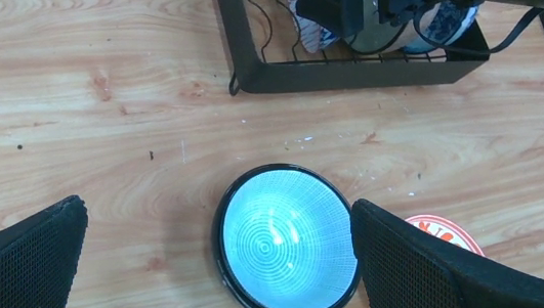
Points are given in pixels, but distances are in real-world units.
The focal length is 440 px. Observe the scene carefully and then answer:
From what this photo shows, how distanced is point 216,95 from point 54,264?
33.3cm

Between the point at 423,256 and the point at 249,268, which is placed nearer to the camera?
the point at 423,256

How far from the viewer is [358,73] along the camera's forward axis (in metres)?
0.445

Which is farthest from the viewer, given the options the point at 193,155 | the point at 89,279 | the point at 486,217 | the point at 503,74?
the point at 503,74

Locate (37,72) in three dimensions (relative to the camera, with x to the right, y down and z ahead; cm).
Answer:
(-21.1, -7.4, 37.3)

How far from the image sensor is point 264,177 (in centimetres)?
35.1

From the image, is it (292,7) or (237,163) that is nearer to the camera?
(237,163)

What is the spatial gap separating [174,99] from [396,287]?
0.338 metres

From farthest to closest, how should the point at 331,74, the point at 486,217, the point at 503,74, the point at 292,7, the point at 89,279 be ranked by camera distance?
the point at 503,74 > the point at 486,217 > the point at 292,7 > the point at 331,74 > the point at 89,279

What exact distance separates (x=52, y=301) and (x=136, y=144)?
11.12 inches

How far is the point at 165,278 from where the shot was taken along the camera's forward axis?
0.356m

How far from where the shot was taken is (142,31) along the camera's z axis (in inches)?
16.97

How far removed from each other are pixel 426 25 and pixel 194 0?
0.238m

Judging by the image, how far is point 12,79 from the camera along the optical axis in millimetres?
363

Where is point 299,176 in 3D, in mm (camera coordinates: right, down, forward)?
(21, 18, 360)

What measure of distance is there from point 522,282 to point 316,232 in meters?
0.288

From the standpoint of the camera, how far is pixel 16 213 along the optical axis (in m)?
0.327

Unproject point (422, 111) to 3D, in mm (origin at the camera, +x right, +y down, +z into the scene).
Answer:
(172, -50, 536)

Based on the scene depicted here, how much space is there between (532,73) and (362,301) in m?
0.427

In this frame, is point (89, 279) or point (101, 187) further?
point (101, 187)

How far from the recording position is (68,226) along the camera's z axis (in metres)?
0.127

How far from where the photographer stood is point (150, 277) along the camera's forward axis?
35.1 cm

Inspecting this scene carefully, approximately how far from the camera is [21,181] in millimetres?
337
